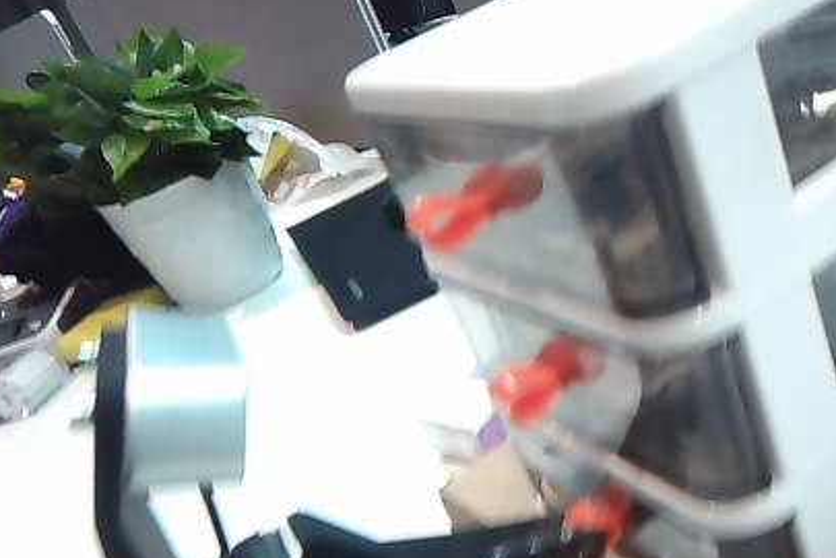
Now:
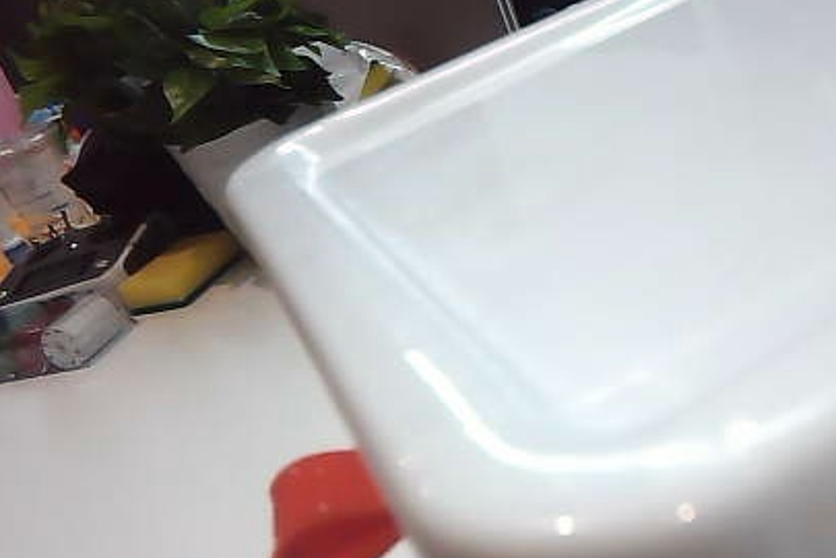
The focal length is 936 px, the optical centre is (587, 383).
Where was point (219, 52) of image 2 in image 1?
[154, 116]
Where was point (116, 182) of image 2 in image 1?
[45, 249]
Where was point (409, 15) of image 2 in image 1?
[303, 90]
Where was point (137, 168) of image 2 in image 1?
[63, 235]
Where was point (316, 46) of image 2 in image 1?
[236, 110]
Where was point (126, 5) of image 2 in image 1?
[63, 79]
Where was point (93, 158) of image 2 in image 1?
[27, 224]
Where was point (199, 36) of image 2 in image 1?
[132, 103]
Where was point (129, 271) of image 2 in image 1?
[63, 329]
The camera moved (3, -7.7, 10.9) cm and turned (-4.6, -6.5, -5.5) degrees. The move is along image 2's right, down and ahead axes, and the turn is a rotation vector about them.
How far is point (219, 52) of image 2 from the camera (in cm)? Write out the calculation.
In image 1: (154, 116)
Lens distortion: small
Without the rotation = (154, 116) rotated by (4.6, 6.5, 5.5) degrees = (297, 11)
Parallax in x = 297 − 219 = 78 px
Pixels from centre = 297 − 587 = -290 px
Depth = (focal length × move right − pixels from centre × move ahead) / parallax = (936 × 3 − (-290) × 10.9) / 78 = (2808 − (-3161)) / 78 = 5969 / 78 = 76.5 cm
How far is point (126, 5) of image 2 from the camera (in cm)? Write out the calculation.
In image 1: (63, 79)
Lens distortion: small
Without the rotation = (63, 79) rotated by (4.6, 6.5, 5.5) degrees = (215, -31)
Parallax in x = 215 − 126 = 89 px
Pixels from centre = 215 − 587 = -372 px
Depth = (focal length × move right − pixels from centre × move ahead) / parallax = (936 × 3 − (-372) × 10.9) / 89 = (2808 − (-4054.8)) / 89 = 6862.8 / 89 = 77.1 cm
